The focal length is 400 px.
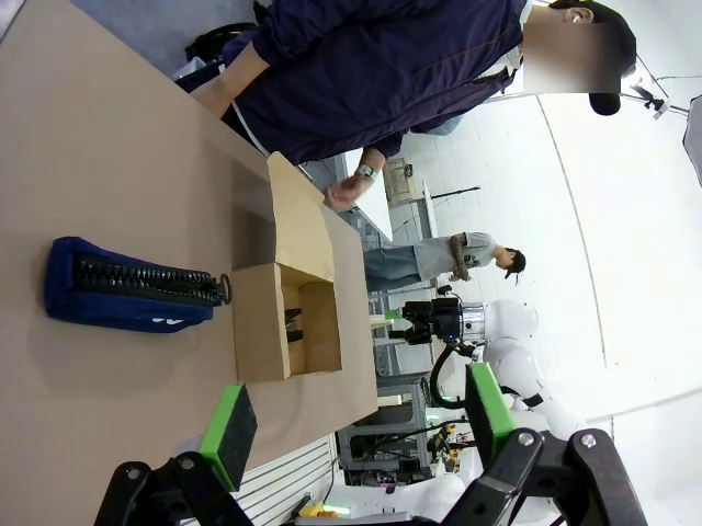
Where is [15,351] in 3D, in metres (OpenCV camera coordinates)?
(-0.305, 0.075, 0.262)

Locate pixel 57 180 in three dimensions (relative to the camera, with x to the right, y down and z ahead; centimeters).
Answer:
(-31.1, -9.4, 33.1)

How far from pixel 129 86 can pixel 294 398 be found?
61.6 cm

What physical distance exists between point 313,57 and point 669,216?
453.7cm

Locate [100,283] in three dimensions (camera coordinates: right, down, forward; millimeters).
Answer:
(-218, 12, 296)

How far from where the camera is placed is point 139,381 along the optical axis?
15.93 inches

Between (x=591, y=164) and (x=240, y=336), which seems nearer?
(x=240, y=336)

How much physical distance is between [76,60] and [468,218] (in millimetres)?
4411

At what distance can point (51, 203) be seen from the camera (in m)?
0.32

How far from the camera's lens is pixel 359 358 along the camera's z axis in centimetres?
113.4

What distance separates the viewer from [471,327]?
32.86 inches

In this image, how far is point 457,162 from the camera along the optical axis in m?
4.59

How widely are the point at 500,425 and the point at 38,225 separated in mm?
416

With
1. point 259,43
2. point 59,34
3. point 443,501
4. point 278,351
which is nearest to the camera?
point 59,34

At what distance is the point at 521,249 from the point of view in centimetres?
415.5

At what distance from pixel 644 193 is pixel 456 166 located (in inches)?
90.85

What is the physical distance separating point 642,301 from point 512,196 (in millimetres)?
1916

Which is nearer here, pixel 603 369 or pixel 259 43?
pixel 259 43

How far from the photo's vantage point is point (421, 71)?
0.69m

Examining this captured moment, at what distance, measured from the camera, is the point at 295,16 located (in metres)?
0.59

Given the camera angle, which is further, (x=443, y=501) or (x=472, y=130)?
(x=472, y=130)

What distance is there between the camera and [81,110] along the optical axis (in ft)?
1.19

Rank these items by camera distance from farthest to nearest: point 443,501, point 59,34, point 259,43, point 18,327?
point 443,501 → point 259,43 → point 59,34 → point 18,327
